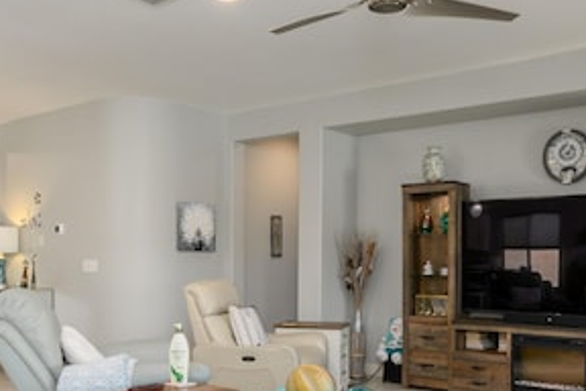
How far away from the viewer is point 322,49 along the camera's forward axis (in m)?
5.00

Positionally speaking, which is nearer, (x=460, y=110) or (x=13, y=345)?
(x=13, y=345)

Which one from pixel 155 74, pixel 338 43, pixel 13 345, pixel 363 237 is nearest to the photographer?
pixel 13 345

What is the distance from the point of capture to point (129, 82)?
236 inches

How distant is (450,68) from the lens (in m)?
5.42

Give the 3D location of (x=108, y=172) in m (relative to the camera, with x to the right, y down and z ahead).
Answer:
(-1.70, -0.20, 6.51)

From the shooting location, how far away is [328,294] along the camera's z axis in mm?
6507

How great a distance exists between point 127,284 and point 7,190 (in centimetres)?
214

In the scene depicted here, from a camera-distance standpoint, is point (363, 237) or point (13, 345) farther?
point (363, 237)

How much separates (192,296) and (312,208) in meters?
1.66

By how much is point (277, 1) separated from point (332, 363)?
2.79m

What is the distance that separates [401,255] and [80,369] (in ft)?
12.7

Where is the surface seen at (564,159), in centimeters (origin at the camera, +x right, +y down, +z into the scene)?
(219, -28, 554)

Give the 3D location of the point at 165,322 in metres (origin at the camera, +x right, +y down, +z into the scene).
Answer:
(-1.22, 1.23, 6.65)

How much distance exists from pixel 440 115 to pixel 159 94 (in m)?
2.53

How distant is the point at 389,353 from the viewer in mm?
6173

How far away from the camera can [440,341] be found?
574cm

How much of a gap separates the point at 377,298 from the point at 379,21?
3107 millimetres

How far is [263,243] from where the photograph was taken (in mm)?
7904

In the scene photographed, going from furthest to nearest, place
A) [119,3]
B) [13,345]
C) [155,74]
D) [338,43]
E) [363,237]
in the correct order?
[363,237]
[155,74]
[338,43]
[119,3]
[13,345]

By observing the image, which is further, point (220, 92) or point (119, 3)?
point (220, 92)

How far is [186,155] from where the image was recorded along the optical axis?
6837mm

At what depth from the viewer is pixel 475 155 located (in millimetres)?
6081
